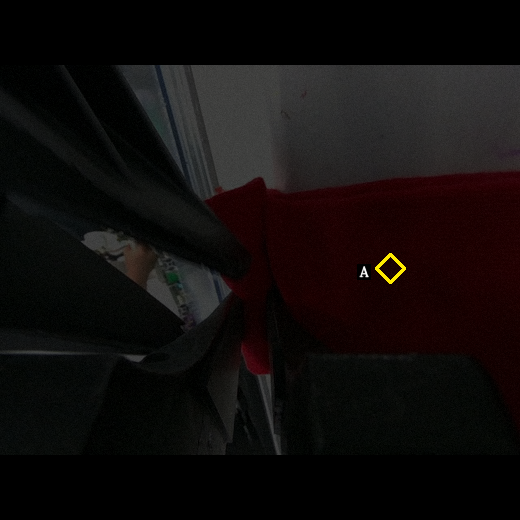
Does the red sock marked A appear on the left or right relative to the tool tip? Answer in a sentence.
The side of the gripper that the red sock marked A is on is the right.
